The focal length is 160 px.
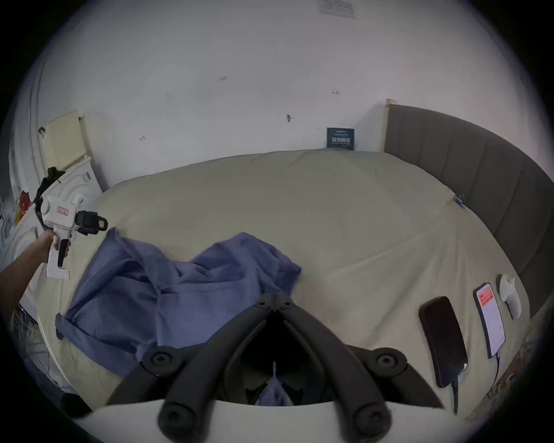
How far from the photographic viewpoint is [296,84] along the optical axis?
0.656 metres

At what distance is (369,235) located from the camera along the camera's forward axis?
0.286m

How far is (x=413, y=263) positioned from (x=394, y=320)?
11.6 cm

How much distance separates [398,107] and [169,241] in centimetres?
109.5

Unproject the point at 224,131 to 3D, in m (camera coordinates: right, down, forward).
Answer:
(-0.297, -0.507, 0.802)

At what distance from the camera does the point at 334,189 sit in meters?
0.435

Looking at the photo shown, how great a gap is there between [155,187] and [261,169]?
516mm

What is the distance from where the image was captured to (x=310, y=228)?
0.322m

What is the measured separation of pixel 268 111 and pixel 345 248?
81.2 cm

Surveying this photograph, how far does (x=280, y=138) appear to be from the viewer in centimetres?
84.2

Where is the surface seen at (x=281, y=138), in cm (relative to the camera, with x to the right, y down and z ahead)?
(2.4, -46.6, 84.2)

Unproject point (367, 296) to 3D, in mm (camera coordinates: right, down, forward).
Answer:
(131, 108, 198)

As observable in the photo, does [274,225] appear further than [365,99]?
No

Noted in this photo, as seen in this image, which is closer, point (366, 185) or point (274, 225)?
point (274, 225)

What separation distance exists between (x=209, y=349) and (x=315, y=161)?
0.683 metres

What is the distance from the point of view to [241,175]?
1.892ft

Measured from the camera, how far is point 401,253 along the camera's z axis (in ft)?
0.792

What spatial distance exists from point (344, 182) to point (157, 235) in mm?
549

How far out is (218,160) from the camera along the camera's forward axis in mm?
809

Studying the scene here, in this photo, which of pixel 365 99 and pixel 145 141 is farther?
pixel 145 141

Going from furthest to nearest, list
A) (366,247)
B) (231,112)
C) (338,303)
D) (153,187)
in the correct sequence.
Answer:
(231,112) > (153,187) > (366,247) > (338,303)

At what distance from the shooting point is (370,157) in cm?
67.0

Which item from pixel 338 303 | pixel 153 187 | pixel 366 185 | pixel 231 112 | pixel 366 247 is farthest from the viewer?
pixel 231 112
